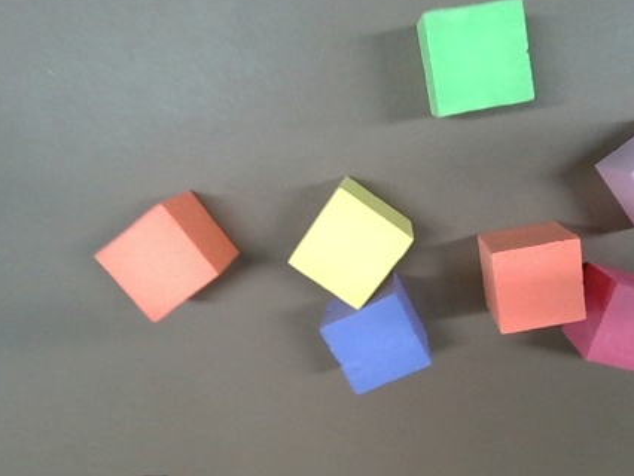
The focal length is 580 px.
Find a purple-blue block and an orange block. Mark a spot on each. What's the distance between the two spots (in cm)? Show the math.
Purple-blue block: at (378, 342), depth ~ 40.5 cm
Orange block: at (173, 250), depth ~ 38.4 cm
Difference across the image ~ 15.1 cm
Depth difference = 40.5 - 38.4 = 2.1 cm
Straight-line distance = sqrt(difference across the image**2 + depth difference**2) = sqrt(15.1**2 + 2.1**2) = 15.2 cm
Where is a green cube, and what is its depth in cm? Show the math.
Position in the image: (474, 45)
Edge pixels: (424, 65), (527, 49)
Size in the image = sqrt((527 - 424)**2 + (65 - 49)**2) = 104 px
Actual size ~ 6.2 cm
Distance = focal length * actual size / size in the image = 580 * 6.2 / 104 = 34.6 cm
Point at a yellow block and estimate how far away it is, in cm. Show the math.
Position in the image: (359, 238)
Edge pixels: (317, 219), (390, 270)
Size in the image = sqrt((390 - 317)**2 + (270 - 219)**2) = 89 px
Actual size ~ 5.9 cm
Distance = focal length * actual size / size in the image = 580 * 5.9 / 89 = 38.4 cm
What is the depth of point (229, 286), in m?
0.454
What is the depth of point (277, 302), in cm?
45.9
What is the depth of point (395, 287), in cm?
40.9
